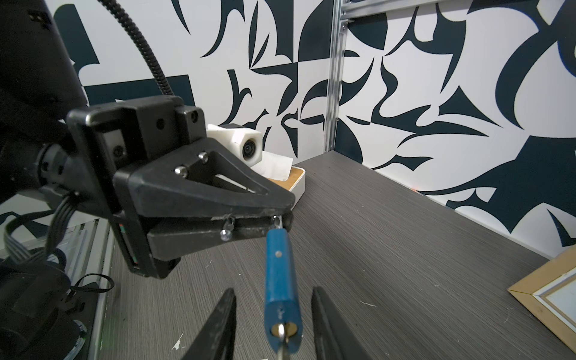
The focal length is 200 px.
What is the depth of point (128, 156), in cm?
10.6
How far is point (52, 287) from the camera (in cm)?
23.8
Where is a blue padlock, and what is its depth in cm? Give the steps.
Pixel: (280, 295)
Edge pixels: (265, 292), (297, 289)
Size in pixels = √((297 − 265)² + (292 − 289)²) = 32 px
Actual size ≈ 1.2 cm
Distance = focal length × actual size ÷ size in pixels = 200 × 1.2 ÷ 32 = 7.5 cm
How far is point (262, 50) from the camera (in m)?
0.556
